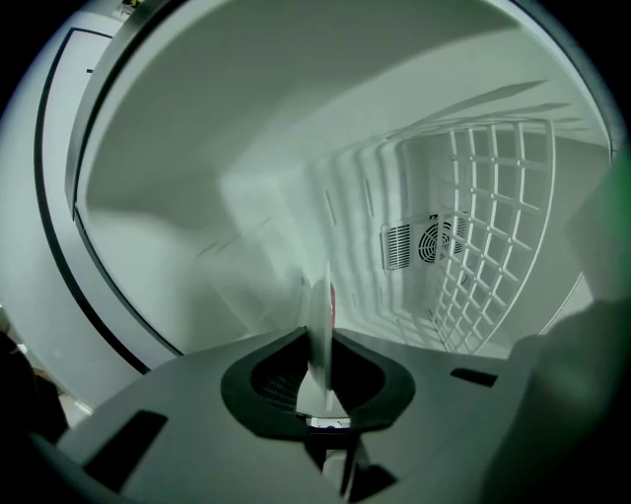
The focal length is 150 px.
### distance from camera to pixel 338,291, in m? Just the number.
0.293

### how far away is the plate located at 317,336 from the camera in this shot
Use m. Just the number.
0.095

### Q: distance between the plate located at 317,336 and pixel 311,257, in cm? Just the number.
16.6

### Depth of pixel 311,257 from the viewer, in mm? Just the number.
253

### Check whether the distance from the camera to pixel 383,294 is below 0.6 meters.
Yes.

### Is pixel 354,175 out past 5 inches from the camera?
Yes.

